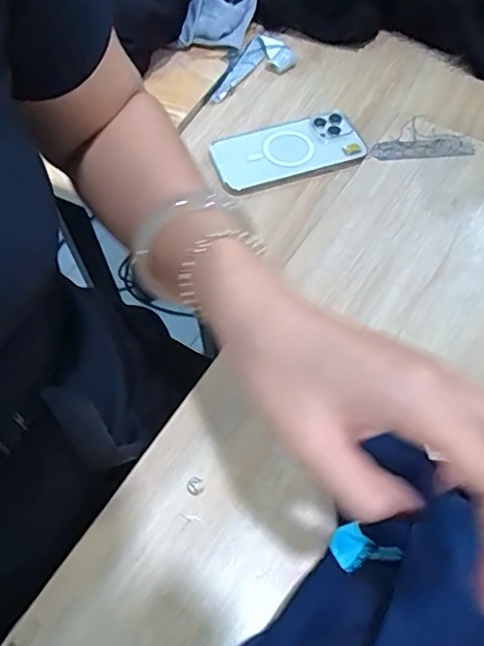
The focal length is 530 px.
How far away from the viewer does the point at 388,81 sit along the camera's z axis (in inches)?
25.62

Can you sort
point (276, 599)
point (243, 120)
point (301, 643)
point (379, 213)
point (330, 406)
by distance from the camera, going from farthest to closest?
point (243, 120) > point (379, 213) > point (276, 599) > point (301, 643) > point (330, 406)

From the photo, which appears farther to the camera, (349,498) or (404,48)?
(404,48)

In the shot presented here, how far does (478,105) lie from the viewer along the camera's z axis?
0.620 m

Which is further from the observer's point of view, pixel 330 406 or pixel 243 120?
pixel 243 120

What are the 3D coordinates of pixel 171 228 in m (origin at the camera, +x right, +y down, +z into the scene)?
(-0.037, -0.050, 0.277)

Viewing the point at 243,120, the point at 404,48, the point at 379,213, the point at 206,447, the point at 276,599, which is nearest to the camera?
the point at 276,599

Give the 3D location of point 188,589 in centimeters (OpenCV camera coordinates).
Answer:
(-3.3, 16.5, 34.1)

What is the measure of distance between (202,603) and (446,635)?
0.142m

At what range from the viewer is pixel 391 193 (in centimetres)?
49.8

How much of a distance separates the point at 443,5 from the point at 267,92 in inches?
8.83

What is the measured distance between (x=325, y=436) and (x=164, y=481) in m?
0.198

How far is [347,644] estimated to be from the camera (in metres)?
0.289

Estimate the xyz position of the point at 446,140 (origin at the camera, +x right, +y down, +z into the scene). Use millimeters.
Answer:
(203, -182, 527)

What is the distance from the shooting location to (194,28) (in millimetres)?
657

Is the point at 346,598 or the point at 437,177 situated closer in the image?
the point at 346,598

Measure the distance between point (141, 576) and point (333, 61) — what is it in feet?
1.995

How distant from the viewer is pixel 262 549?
0.351 m

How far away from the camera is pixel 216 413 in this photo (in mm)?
395

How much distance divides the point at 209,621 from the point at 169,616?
0.081ft

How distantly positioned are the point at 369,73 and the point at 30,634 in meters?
0.659

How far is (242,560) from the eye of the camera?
1.143 ft

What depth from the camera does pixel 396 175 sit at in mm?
510
